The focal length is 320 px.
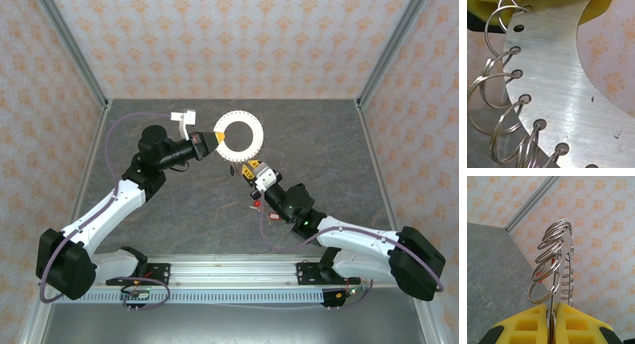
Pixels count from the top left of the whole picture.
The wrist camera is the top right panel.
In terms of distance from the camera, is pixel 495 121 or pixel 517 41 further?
pixel 495 121

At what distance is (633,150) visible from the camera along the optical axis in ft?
0.305

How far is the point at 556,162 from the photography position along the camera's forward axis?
0.314 ft

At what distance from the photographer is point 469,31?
80.2 centimetres

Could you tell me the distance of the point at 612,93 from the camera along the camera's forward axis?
0.720 metres

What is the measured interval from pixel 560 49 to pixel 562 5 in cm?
2.5

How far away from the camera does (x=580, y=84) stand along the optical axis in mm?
110

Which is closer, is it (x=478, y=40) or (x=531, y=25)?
(x=531, y=25)

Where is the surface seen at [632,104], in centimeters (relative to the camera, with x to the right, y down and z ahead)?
(17.6, 4.4, 68.2)

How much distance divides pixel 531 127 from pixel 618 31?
0.639 m

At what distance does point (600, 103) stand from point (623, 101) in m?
0.613

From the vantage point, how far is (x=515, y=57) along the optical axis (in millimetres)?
123

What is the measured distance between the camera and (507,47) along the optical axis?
126 millimetres

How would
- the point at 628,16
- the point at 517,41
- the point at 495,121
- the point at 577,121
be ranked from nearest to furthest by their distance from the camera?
the point at 577,121 < the point at 517,41 < the point at 628,16 < the point at 495,121

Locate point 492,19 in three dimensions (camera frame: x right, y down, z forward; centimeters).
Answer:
(-2.4, -2.6, 14.6)

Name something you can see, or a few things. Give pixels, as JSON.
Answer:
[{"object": "keyring", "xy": [593, 134]}]

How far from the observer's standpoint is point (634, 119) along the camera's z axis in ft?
0.324

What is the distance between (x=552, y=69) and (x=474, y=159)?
51.3 cm
